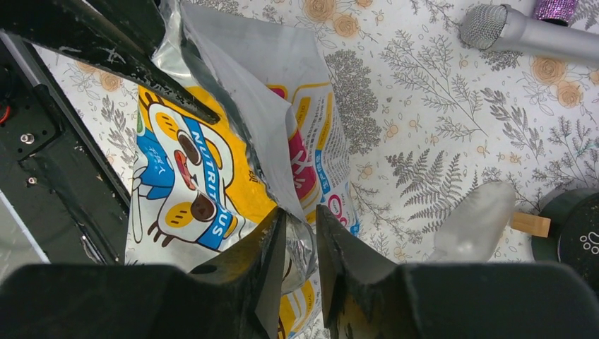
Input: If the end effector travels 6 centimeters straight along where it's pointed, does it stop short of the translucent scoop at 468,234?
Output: yes
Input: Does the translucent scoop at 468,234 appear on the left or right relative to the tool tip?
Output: Right, no doubt.
